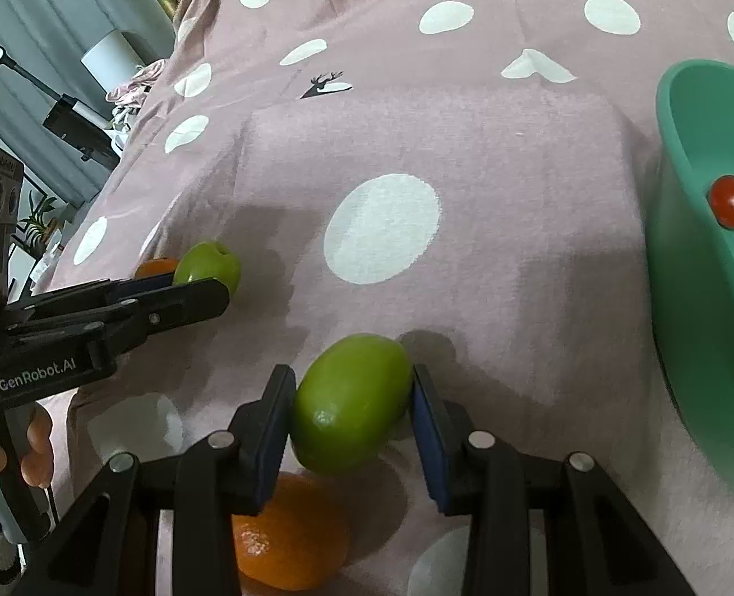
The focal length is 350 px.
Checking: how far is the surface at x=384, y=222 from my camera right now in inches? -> 7.3 inches.
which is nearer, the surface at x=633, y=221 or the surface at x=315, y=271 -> The surface at x=633, y=221.
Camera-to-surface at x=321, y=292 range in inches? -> 7.1 inches.
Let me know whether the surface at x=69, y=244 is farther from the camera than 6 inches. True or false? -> True.
